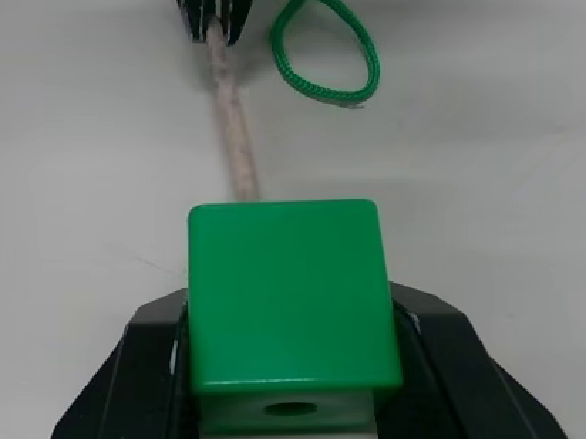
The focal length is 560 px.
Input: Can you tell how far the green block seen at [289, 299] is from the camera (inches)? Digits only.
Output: 3.0
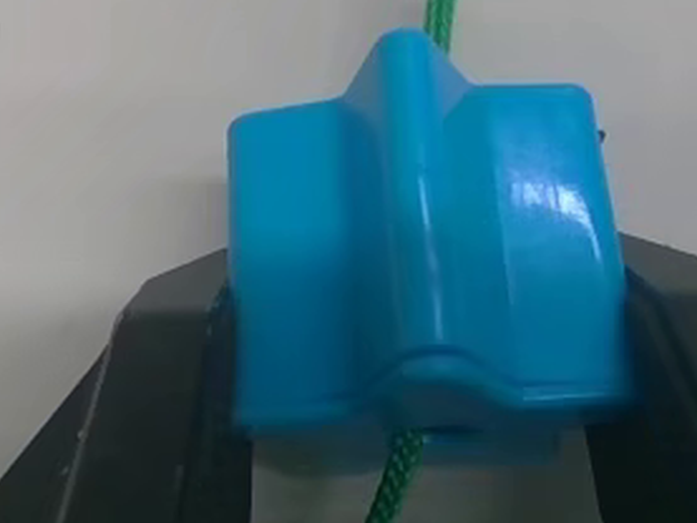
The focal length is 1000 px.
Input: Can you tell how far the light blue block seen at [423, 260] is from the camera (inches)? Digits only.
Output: 2.9
